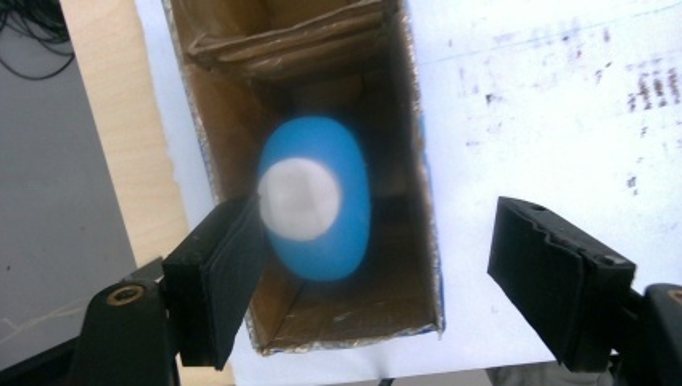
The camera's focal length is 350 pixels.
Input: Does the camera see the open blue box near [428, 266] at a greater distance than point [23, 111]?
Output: No.
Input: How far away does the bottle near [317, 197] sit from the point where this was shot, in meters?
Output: 0.134 m.
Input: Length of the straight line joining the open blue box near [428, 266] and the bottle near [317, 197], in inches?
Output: 2.7 in.
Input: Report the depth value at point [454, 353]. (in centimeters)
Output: 34.5 cm.
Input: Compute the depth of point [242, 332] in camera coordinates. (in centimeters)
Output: 37.1 cm.
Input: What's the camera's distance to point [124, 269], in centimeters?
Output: 109.2 cm.
